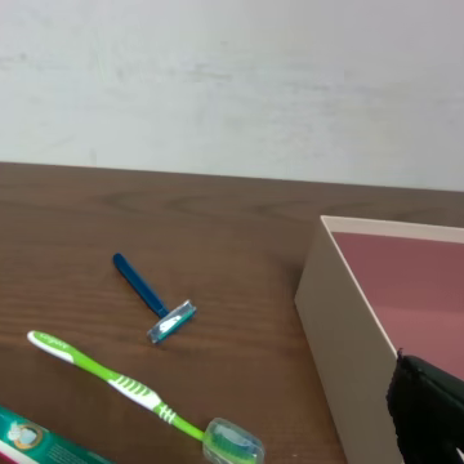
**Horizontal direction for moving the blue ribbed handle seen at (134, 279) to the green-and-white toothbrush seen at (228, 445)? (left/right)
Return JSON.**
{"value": "right"}

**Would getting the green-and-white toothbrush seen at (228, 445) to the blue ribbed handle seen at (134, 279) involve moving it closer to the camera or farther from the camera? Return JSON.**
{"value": "farther"}

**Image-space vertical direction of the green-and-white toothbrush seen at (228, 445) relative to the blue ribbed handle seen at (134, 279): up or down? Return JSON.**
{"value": "down"}

